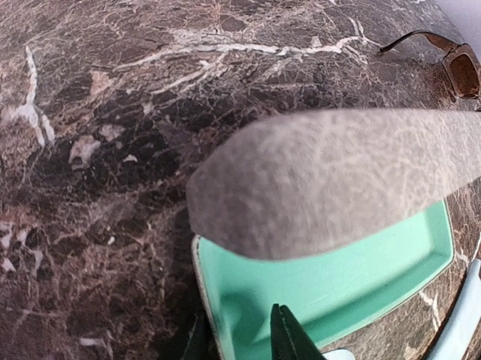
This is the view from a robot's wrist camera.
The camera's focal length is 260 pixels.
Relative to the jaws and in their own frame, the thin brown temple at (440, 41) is twenty-one centimetres right, fifteen centimetres up and sixteen centimetres forward.
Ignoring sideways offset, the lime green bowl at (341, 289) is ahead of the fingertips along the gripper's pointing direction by two centimetres.
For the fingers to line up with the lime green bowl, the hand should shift five centimetres right.
